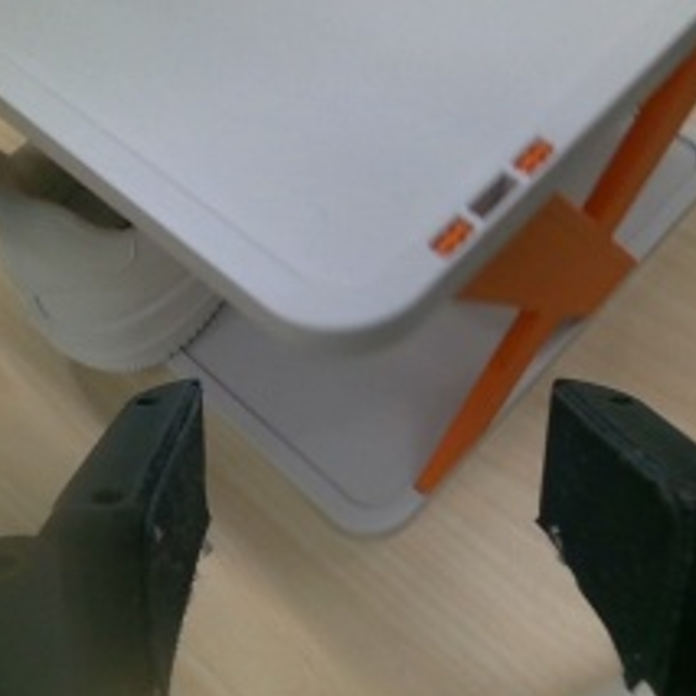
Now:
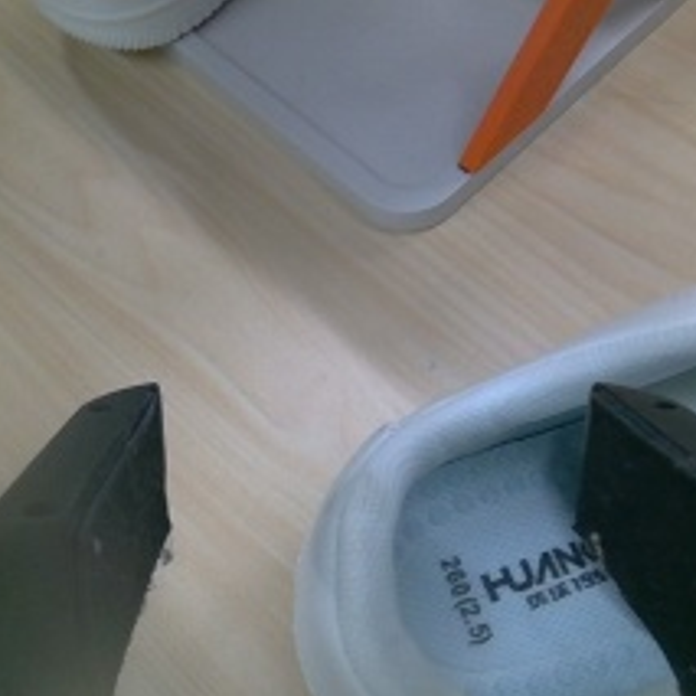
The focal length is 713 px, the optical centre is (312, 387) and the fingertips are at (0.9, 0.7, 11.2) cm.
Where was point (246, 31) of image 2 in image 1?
[224, 348]
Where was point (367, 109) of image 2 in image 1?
[335, 428]
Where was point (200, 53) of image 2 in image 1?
[187, 370]
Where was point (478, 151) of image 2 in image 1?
[432, 473]
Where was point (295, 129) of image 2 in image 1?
[273, 446]
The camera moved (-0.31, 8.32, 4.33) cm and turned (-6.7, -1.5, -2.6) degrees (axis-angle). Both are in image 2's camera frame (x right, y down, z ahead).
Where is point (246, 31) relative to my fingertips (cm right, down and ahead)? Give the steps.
Match in image 1: (224, 348)
Lens distortion: small
With the camera's turn undone = (224, 348) rotated by (6.7, 1.5, 2.6) degrees = (246, 260)
Shift in y = 260 - 31 = 229 px
Pixels from centre = 260 - 387 = -127 px
Depth = (focal length * move down - pixels from centre * move ahead) / shift = (713 * 8.32 - (-127) * 4.33) / 229 = (5932.16 - (-549.91)) / 229 = 6482.07 / 229 = 28.3 cm
Right of the camera ≈ -2.6 cm
Down from the camera ≈ -14.3 cm
From the fingertips = (right, down, depth) - fingertips = (-2.6, -14.3, 28.3) - (0.9, 0.7, 11.2) = (-3.5, -15.0, 17.1) cm
Between the fingers? no
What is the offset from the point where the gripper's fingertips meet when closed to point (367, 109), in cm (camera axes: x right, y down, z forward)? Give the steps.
Match in image 1: (335, 428)
Lens distortion: small
With the camera's turn undone = (335, 428) rotated by (6.7, 1.5, 2.6) degrees = (354, 346)
Shift in y = 346 - 109 = 237 px
Pixels from centre = 346 - 387 = -41 px
Depth = (focal length * move down - pixels from centre * move ahead) / shift = (713 * 8.32 - (-41) * 4.33) / 237 = (5932.16 - (-177.53)) / 237 = 6109.69 / 237 = 25.8 cm
Right of the camera = (x - centre x) * depth / focal length = (367 - 312) * 25.8 / 713 = 2.0 cm
Down from the camera = (y - centre y) * depth / focal length = (109 - 387) * 25.8 / 713 = -10.1 cm
From the fingertips = (right, down, depth) - fingertips = (2.0, -10.1, 25.8) - (0.9, 0.7, 11.2) = (1.1, -10.8, 14.6) cm
Between the fingers? no
